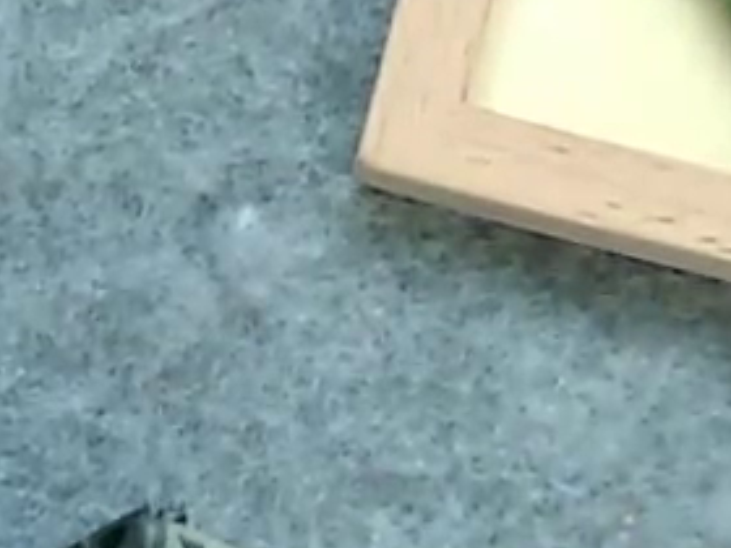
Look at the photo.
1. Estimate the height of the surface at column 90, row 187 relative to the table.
Its height is 0.0 centimetres.
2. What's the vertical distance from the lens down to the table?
It's 13.3 centimetres up.
